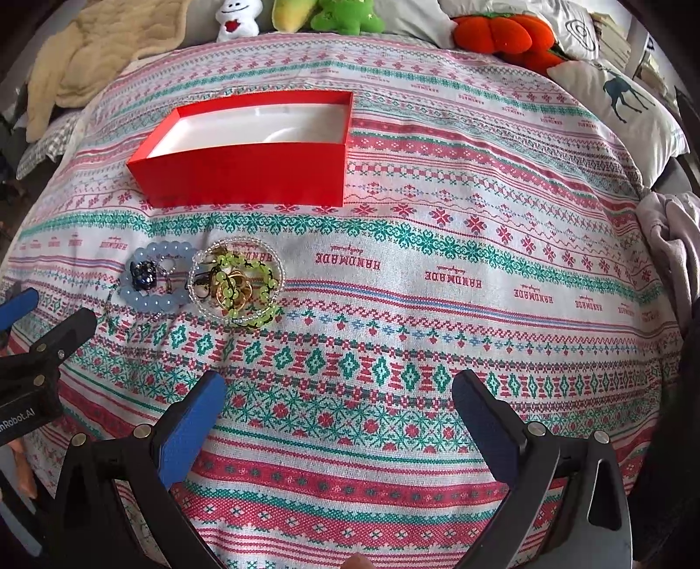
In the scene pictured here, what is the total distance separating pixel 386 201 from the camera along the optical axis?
199 millimetres

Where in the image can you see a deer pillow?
[621,109]

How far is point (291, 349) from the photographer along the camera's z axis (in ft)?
0.497

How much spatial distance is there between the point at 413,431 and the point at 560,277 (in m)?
0.182

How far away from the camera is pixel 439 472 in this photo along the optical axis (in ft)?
0.373

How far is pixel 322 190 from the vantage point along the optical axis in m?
0.184

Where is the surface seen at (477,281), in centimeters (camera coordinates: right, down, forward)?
(9.3, -1.0, 16.9)

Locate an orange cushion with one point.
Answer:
(502, 34)

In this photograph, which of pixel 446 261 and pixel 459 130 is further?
pixel 459 130

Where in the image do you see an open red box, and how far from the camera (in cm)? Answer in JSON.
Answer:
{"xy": [245, 171], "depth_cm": 16.7}

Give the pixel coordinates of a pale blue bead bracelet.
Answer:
(153, 301)

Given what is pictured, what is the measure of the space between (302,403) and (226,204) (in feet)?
0.549

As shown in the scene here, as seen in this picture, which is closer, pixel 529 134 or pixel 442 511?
pixel 442 511

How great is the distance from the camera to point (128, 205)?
0.602 feet

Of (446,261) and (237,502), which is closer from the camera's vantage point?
(237,502)

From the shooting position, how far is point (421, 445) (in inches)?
4.73

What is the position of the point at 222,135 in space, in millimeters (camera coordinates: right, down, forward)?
(-106, -140, 189)

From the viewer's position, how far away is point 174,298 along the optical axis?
0.162 metres

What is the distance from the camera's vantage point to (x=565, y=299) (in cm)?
16.6

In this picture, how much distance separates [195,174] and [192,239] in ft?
0.168

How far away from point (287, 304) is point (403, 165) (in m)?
0.162
